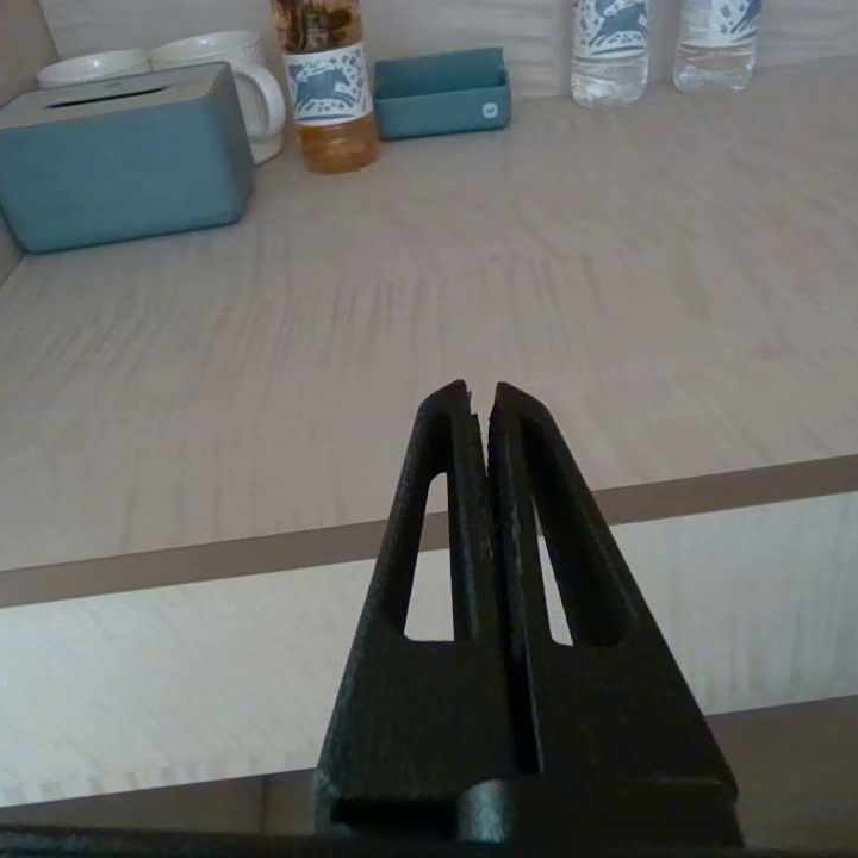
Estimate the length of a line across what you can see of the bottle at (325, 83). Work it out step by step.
Real size ≈ 5.8 cm
Opposite edges: (289, 89), (368, 77)
Size in the image = √((368 − 289)² + (89 − 77)²) = 80 px
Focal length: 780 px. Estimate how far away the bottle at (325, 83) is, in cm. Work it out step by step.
Distance = focal length × real size ÷ size in the image = 780 × 5.8 ÷ 80 = 56.5 cm
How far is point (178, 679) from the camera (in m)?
0.327
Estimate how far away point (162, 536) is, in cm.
30.2
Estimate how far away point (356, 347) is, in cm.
39.1
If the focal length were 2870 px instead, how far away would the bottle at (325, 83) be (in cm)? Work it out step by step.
Distance = focal length × real size ÷ size in the image = 2870 × 5.8 ÷ 80 = 208.1 cm
